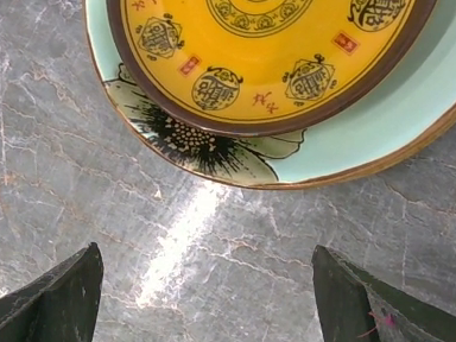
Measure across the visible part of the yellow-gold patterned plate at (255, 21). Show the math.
Real size ≈ 13.9 cm
Edges: (111, 23), (424, 23)
Apparent size = 424 − 111 = 313 px
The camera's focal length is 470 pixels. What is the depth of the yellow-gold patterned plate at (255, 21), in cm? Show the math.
Depth = focal length × real size / apparent size = 470 × 13.9 / 313 = 20.9 cm
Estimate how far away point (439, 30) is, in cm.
17.6
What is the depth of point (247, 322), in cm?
24.5
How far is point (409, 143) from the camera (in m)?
0.177
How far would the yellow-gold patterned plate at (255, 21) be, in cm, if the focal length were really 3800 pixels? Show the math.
Depth = focal length × real size / apparent size = 3800 × 13.9 / 313 = 168.8 cm
